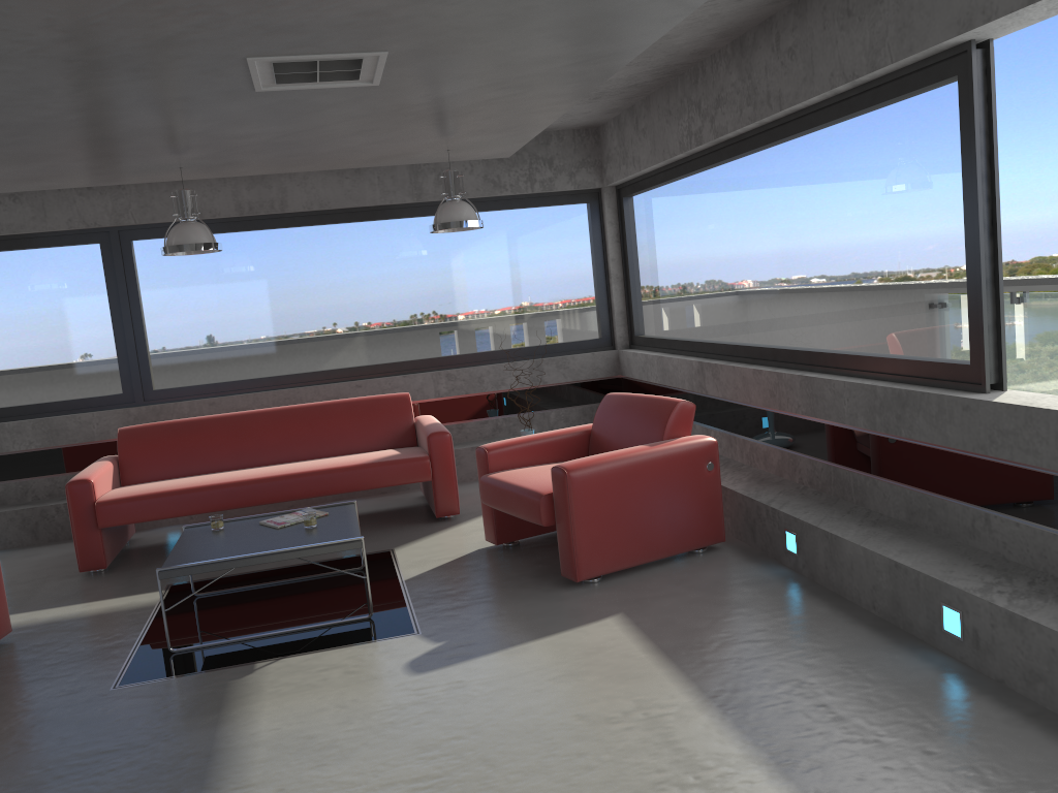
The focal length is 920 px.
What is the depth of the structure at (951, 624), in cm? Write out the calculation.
Edges: (942, 605), (960, 639)
Real span ~ 15.0 cm
Apparent span = sqrt((960 - 942)**2 + (639 - 605)**2) = 38 px
Depth = focal length * real span / apparent span = 920 * 15.0 / 38 = 363.2 cm
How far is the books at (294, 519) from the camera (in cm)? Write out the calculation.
Edges: (262, 525), (324, 510)
Real span ~ 37.3 cm
Apparent span = sqrt((324 - 262)**2 + (525 - 510)**2) = 64 px
Depth = focal length * real span / apparent span = 920 * 37.3 / 64 = 536.2 cm
